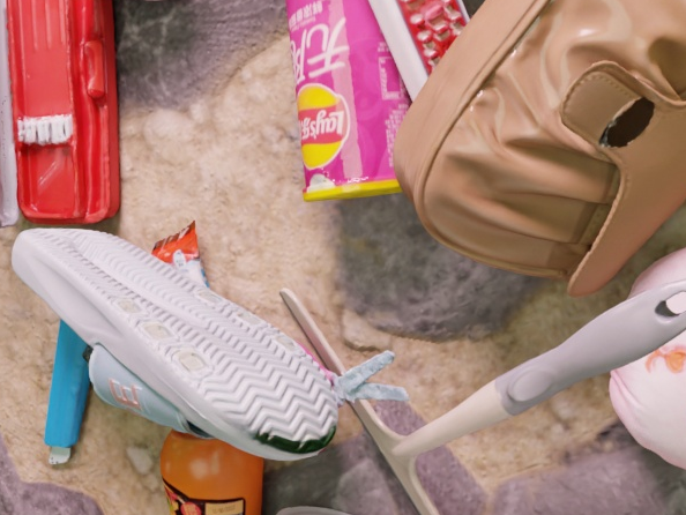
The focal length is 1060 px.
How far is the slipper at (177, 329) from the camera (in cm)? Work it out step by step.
Opposite edges: (11, 262), (334, 434)
True span across the view ≈ 22.2 cm
Span in the image = sqrt((334 - 11)^2 + (434 - 262)^2) = 366 px
Depth = focal length * true span / span in the image = 1060 * 22.2 / 366 = 64.3 cm
